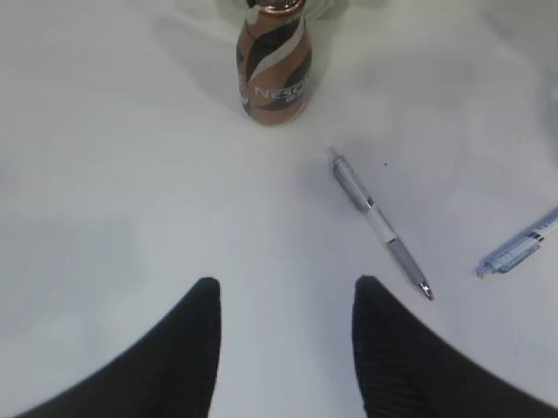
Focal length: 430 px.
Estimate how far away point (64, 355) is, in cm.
32.7
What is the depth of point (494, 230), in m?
0.364
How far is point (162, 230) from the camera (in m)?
0.355
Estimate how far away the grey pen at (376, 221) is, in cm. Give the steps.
Actual span ≈ 14.5 cm
Edge pixels: (330, 154), (431, 300)
Span in pixels = sqrt((431 - 330)^2 + (300 - 154)^2) = 178 px
Depth = focal length * actual span / span in pixels = 430 * 14.5 / 178 = 35.0 cm
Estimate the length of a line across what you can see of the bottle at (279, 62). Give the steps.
Actual span ≈ 5.3 cm
Edge pixels: (237, 62), (310, 62)
Span in pixels = 310 - 237 = 73 px
